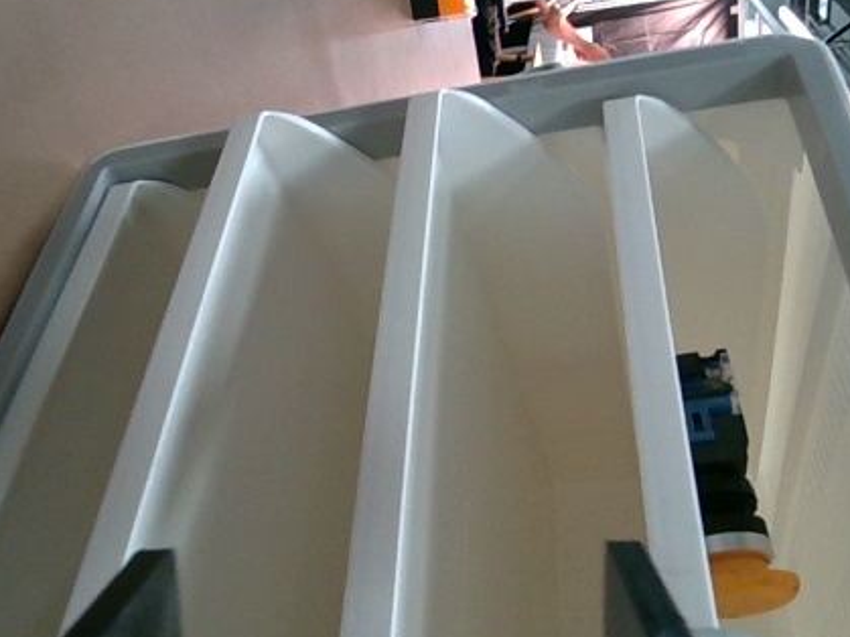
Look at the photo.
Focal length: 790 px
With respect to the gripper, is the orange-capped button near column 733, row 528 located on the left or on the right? right
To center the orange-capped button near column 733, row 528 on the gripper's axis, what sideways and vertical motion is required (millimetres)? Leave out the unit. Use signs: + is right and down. (98, 22)
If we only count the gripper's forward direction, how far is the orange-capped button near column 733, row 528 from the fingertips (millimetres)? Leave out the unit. 72
